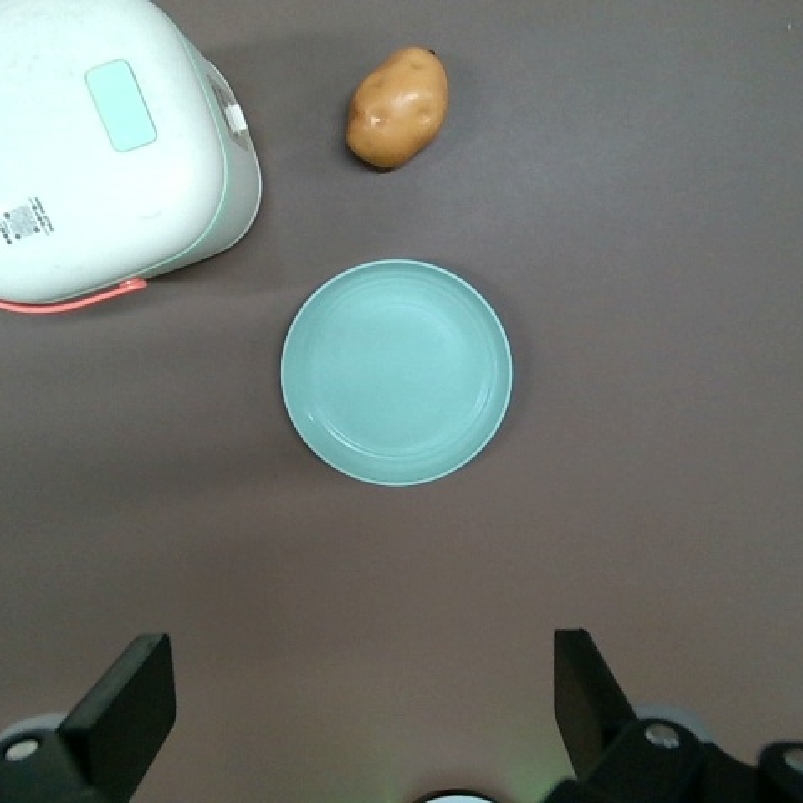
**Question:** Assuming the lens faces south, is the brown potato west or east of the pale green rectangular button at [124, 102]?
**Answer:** West

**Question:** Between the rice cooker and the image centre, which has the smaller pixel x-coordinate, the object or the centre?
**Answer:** The object

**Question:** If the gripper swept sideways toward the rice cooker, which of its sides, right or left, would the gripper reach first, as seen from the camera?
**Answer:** Right

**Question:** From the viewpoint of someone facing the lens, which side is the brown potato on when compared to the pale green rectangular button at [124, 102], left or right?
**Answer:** Left

